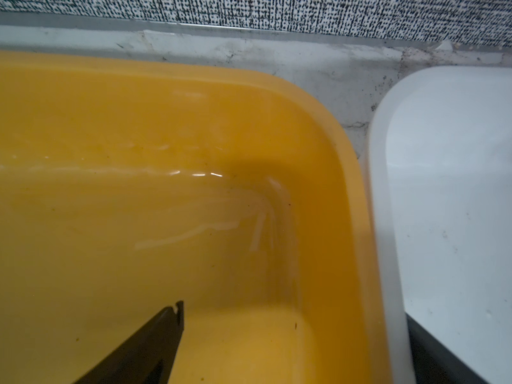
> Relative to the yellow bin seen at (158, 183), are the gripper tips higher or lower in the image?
The gripper tips are lower in the image.
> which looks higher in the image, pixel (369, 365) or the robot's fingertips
The robot's fingertips are higher in the image.
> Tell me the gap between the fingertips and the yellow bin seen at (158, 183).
Looks like 110 mm.
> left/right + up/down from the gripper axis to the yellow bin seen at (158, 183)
It's 80 mm left and 30 mm up in the gripper's frame.
